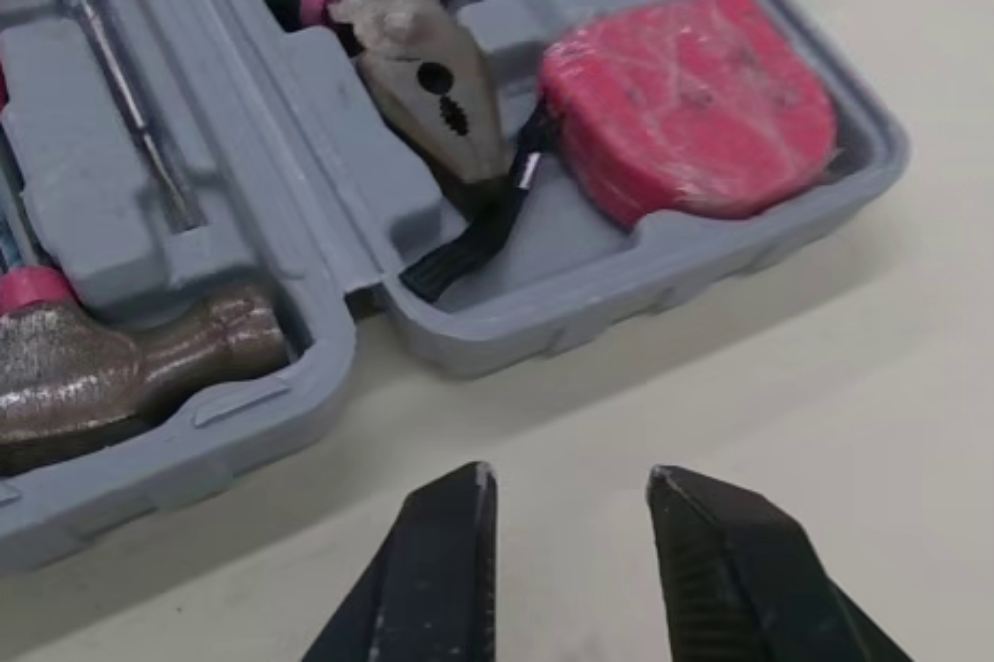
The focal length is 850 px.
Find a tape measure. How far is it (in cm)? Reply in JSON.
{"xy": [695, 98], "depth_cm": 17.4}
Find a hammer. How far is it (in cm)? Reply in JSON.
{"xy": [59, 389], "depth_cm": 13.0}
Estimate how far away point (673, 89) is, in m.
0.174
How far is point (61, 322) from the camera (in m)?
0.136
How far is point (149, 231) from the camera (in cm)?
14.9
